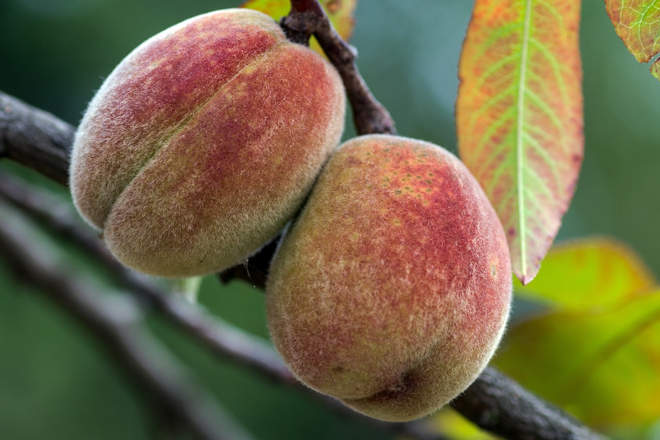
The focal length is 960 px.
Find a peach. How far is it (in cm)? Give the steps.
Pixel: (391, 279)
Edges: (374, 416), (409, 139)
Size in pixels = √((409 - 374)² + (416 - 139)²) = 279 px
Actual size ≈ 5.8 cm
Distance from the camera = focal length · actual size / size in pixels = 960 · 5.8 / 279 = 20.0 cm
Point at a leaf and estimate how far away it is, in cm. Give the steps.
Pixel: (589, 275)
Edges: (516, 285), (647, 268)
Size in pixels = √((647 - 516)² + (285 - 268)²) = 132 px
Actual size ≈ 4.2 cm
Distance from the camera = focal length · actual size / size in pixels = 960 · 4.2 / 132 = 30.5 cm
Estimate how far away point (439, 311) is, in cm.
19.4
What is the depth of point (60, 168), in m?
0.230
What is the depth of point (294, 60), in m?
0.213
